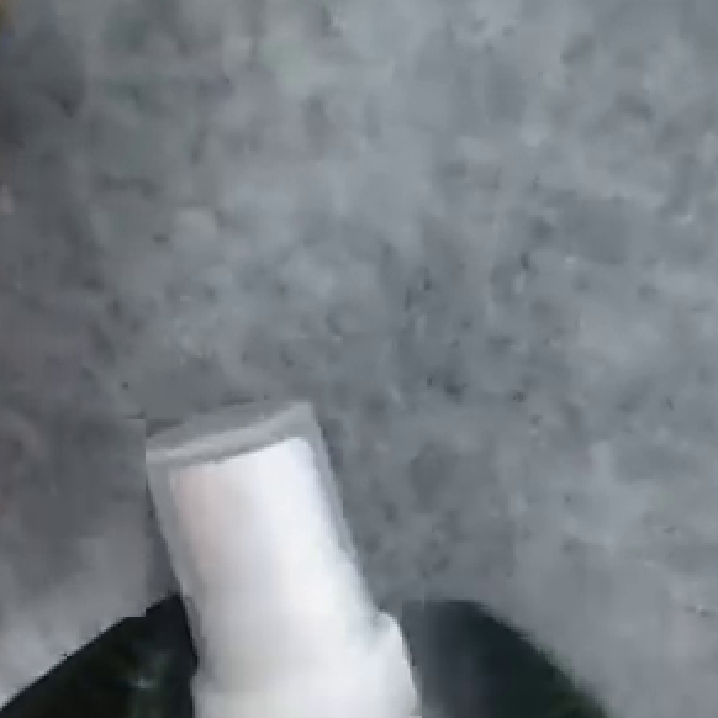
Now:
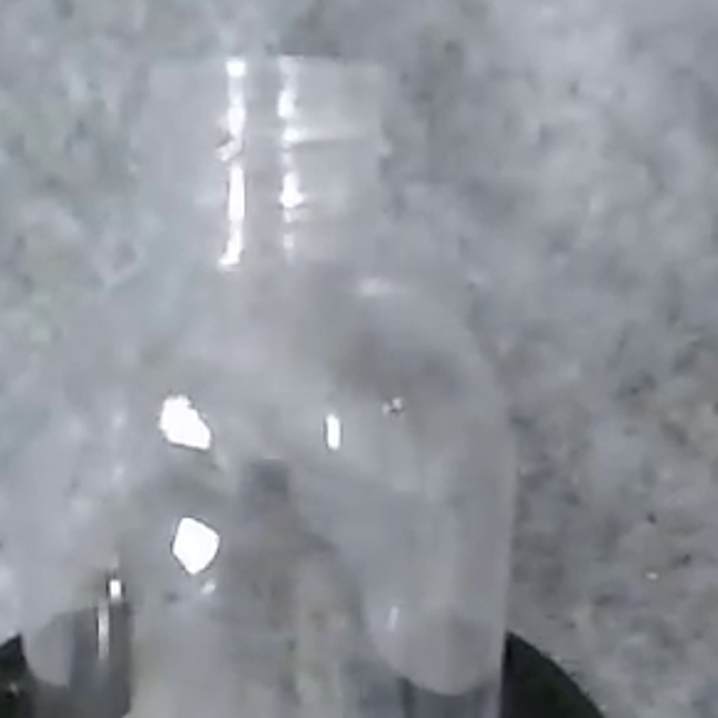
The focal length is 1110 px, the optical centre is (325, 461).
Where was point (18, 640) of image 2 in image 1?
moved
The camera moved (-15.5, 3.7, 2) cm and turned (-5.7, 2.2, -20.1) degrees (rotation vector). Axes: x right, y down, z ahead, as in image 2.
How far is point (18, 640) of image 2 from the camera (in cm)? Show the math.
Same point in image 1: it moved, so can't triangulate
Estimated depth ≈ 11.6 cm
